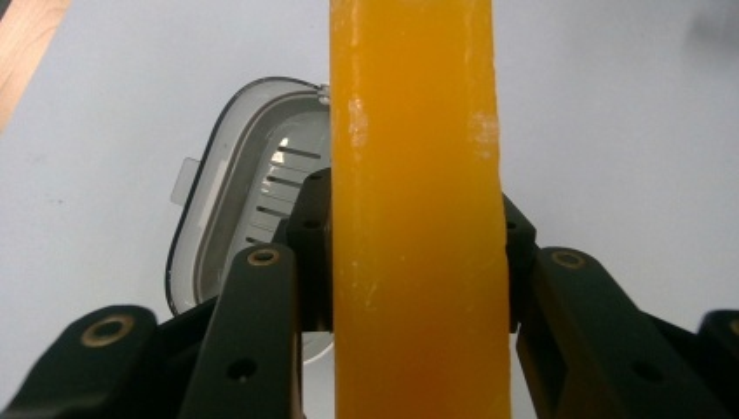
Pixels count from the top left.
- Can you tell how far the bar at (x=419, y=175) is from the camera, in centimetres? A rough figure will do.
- In this image, the depth of the bar at (x=419, y=175) is roughly 7 cm.
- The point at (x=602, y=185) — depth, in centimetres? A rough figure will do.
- Looking through the camera, the point at (x=602, y=185) is about 22 cm away.
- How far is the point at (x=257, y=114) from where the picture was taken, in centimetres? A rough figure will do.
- The range from the camera to the point at (x=257, y=114) is 19 cm.
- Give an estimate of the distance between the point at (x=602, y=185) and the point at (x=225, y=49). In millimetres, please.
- The direct distance between the point at (x=602, y=185) and the point at (x=225, y=49) works out to 243 mm.
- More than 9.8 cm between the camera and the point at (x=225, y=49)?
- yes
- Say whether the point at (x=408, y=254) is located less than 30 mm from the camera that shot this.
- no
